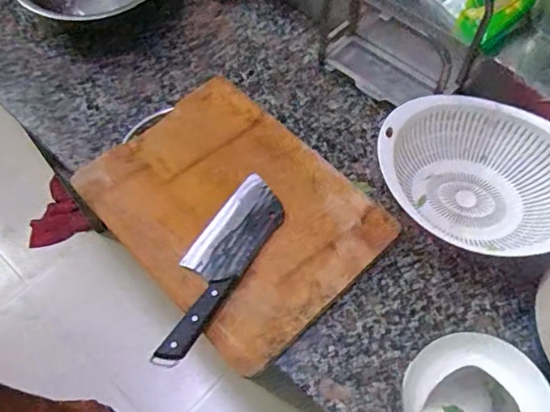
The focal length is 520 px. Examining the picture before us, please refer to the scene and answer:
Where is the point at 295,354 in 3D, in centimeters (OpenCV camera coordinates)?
(2.6, 18.9, 65.8)

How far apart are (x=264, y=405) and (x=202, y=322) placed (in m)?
0.755

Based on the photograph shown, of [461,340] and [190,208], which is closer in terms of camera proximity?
[461,340]

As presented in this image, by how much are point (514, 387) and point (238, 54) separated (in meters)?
0.654

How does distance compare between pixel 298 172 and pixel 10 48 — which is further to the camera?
pixel 10 48

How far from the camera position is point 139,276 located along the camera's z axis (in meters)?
1.462

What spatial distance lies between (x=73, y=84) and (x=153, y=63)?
0.138 m

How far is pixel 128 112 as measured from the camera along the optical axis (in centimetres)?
84.0

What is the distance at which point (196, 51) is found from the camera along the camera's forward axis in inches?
35.72

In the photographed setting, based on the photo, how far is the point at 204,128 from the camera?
2.635 ft

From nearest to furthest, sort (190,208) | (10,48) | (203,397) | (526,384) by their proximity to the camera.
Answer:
1. (526,384)
2. (190,208)
3. (10,48)
4. (203,397)

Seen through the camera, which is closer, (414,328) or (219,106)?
(414,328)

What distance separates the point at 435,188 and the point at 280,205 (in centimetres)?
22.9

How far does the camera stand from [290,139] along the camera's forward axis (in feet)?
2.569

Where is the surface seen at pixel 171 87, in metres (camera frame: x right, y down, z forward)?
(-0.174, -0.199, 0.872)

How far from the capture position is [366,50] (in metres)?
0.864

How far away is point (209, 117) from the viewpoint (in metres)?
0.811

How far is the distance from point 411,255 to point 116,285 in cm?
97.9

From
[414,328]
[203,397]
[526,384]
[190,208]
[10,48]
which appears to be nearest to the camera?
[526,384]

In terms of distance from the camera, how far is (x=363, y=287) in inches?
27.54

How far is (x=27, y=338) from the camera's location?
138.7 centimetres

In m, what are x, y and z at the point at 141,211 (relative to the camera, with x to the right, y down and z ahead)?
(-0.192, 0.008, 0.744)

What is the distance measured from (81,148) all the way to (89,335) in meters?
0.765
